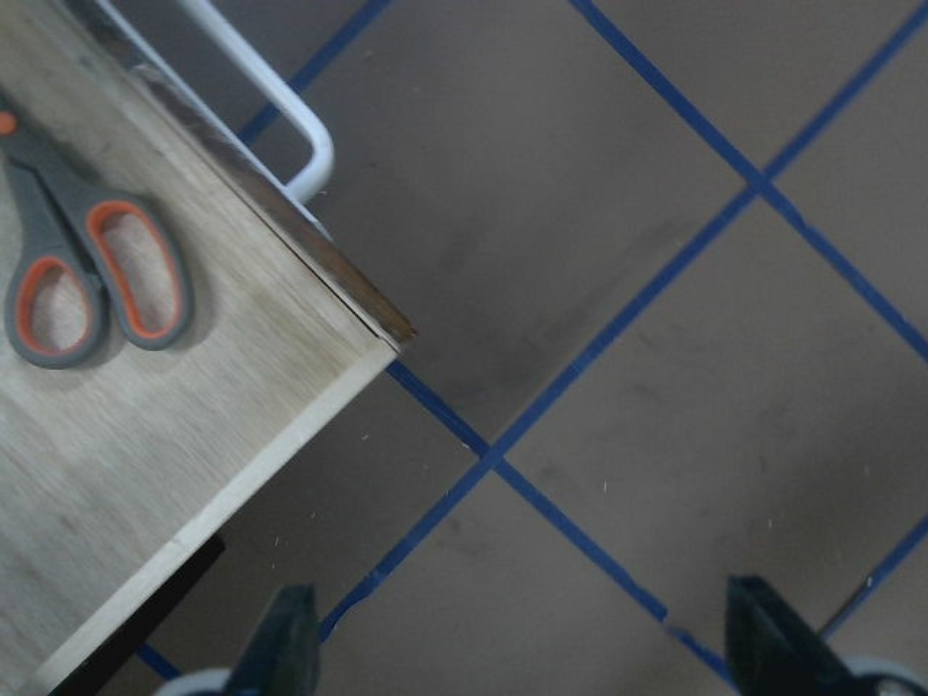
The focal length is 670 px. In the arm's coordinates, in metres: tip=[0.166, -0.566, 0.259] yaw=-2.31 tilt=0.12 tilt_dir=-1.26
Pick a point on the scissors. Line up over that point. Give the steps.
Scissors: pixel (73, 216)
Where the gripper would land: (465, 444)
Error right in the image ≈ -0.172 m
Error up in the image ≈ 0.121 m
Image right, in the arm's axes = (cos(yaw), sin(yaw)) = (cos(-2.31), sin(-2.31)) = (-0.674, -0.739)
Image up, in the arm's axes = (-sin(yaw), cos(yaw)) = (0.739, -0.674)
Move = error right × image right + error up × image up = -0.172 × (-0.674, -0.739) + 0.121 × (0.739, -0.674) = (0.205, 0.046) m
Target = tip + move = (0.166, -0.566) + (0.205, 0.046) = (0.371, -0.520) m
Length of the move = √(0.205² + 0.046²) = 0.210 m
Lined up before moving (within 0.02 m)? 0.210 ≥ 0.02, so no
